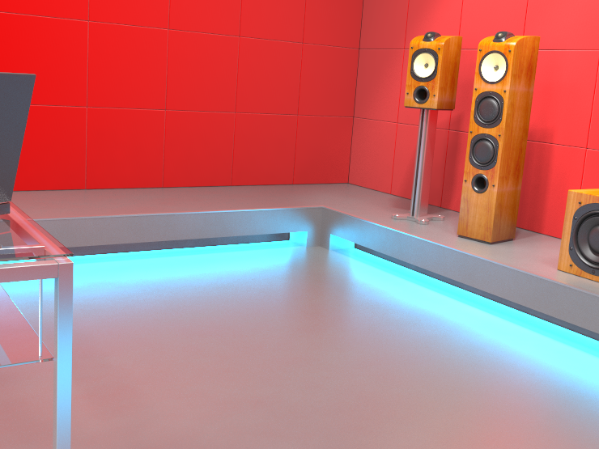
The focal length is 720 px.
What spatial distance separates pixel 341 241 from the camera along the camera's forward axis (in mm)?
4382

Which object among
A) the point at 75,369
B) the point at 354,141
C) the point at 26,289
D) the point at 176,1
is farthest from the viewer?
the point at 354,141

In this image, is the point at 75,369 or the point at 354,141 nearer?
the point at 75,369

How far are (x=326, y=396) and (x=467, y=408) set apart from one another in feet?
1.49

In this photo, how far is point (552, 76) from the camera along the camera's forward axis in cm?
388

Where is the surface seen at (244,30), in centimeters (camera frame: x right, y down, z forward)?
(-37, -129, 472)

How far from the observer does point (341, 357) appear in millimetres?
2663

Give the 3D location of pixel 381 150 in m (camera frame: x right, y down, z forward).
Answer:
(0.58, -0.53, 5.10)

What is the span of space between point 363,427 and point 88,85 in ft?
9.60

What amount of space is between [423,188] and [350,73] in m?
1.51

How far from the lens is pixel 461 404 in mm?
2349

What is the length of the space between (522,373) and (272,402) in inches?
38.6

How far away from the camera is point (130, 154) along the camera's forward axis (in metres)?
4.47

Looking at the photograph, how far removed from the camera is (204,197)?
14.4ft

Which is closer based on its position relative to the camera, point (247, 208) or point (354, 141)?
point (247, 208)

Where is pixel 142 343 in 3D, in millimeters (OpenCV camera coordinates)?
(-580, 440, 2664)

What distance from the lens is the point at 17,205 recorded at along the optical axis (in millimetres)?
3756

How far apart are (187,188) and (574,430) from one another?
3.07 m

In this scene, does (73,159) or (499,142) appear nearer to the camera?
(499,142)

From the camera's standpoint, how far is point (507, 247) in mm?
3590

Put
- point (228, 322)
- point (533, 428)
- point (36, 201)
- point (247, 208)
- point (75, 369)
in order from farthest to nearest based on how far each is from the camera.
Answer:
1. point (247, 208)
2. point (36, 201)
3. point (228, 322)
4. point (75, 369)
5. point (533, 428)

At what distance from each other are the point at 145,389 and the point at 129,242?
1.57 m

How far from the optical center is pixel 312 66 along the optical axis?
5.07 metres
